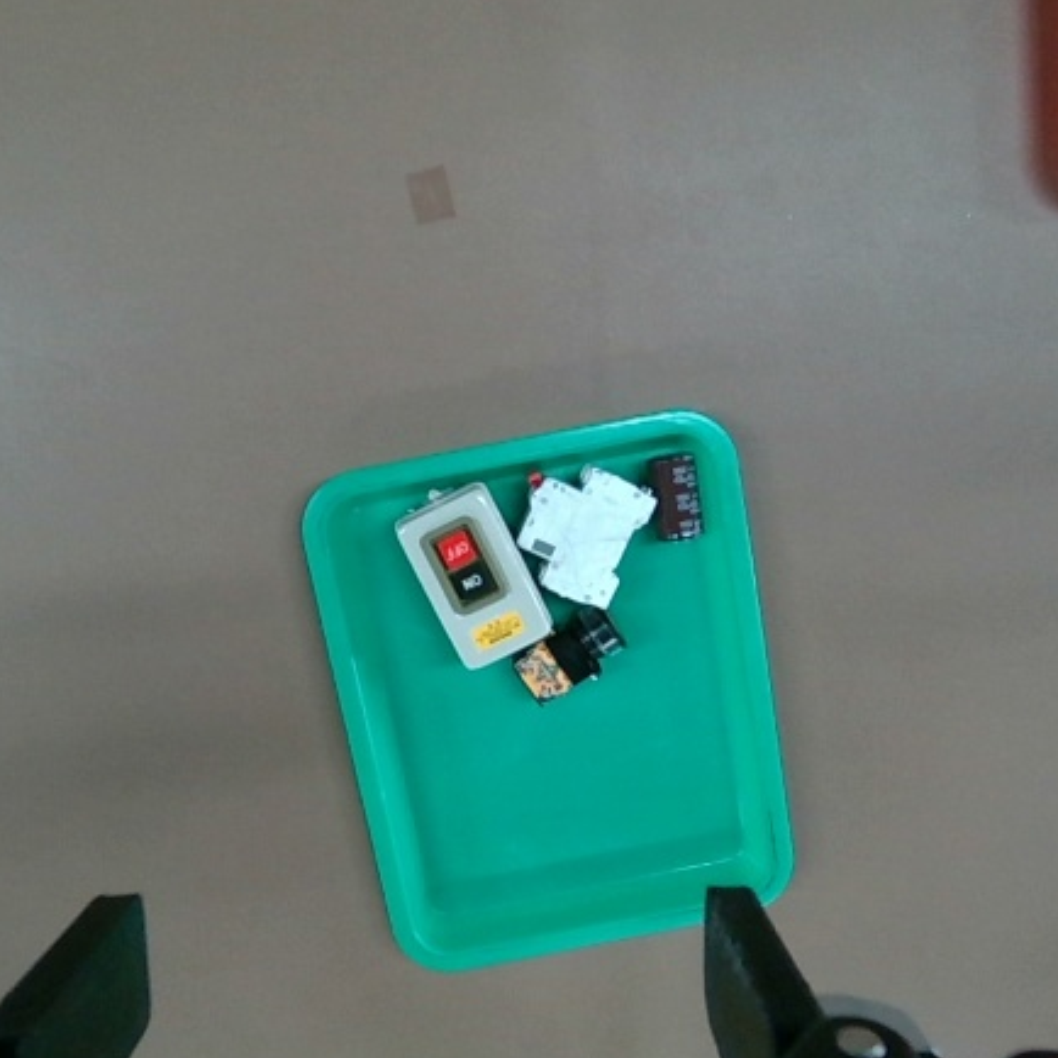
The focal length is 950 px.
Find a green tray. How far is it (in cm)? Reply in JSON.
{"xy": [605, 810], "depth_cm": 62.7}
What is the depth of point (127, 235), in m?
0.554
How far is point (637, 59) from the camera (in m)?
0.547
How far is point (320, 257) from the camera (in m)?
0.560
